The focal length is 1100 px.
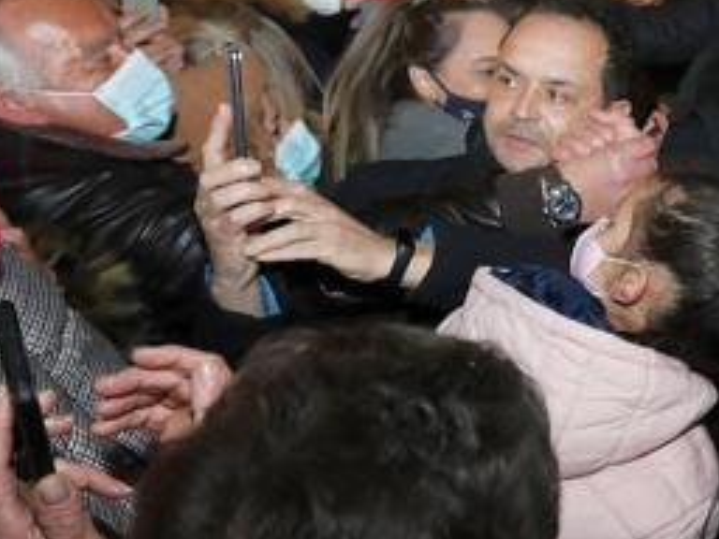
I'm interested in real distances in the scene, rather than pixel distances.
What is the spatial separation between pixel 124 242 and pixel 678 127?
1.85m

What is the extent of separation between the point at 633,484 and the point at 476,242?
2.00 feet

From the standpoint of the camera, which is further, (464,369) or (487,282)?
(487,282)

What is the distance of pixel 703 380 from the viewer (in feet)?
6.51

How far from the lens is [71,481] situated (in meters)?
1.60

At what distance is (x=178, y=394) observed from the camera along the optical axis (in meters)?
1.89

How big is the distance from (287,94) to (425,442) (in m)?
2.61

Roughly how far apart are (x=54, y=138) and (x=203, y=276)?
455 millimetres

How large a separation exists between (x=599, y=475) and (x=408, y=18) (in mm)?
1879

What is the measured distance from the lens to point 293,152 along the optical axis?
3.17m

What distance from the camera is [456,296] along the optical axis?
2.31 m

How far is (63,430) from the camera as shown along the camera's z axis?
1.69 metres

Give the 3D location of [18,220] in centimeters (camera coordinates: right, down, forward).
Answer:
(-75, -11, 258)

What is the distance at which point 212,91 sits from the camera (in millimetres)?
3316

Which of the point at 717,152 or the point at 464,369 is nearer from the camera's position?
the point at 464,369

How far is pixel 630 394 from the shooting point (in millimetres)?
1869

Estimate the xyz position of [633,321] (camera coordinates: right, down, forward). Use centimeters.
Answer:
(51, 10, 202)

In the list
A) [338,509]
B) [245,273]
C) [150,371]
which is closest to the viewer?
[338,509]

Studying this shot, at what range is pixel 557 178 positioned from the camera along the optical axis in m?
2.40

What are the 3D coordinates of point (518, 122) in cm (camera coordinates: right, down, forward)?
(41, -38, 282)

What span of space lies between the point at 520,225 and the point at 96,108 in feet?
3.97

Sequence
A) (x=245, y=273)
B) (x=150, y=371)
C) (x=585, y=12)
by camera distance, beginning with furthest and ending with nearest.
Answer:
(x=585, y=12)
(x=245, y=273)
(x=150, y=371)

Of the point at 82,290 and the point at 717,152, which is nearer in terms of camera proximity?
the point at 82,290
